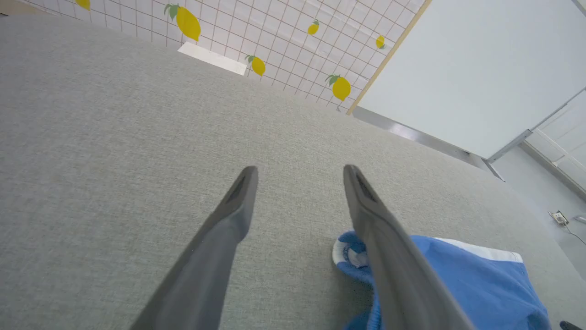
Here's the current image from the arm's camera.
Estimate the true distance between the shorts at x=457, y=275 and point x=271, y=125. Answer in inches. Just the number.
9.7
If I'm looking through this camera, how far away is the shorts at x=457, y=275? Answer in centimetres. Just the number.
18.9
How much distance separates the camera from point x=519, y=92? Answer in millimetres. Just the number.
1094
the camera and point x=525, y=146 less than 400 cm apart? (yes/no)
Yes.
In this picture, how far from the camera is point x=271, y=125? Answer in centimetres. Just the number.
28.8
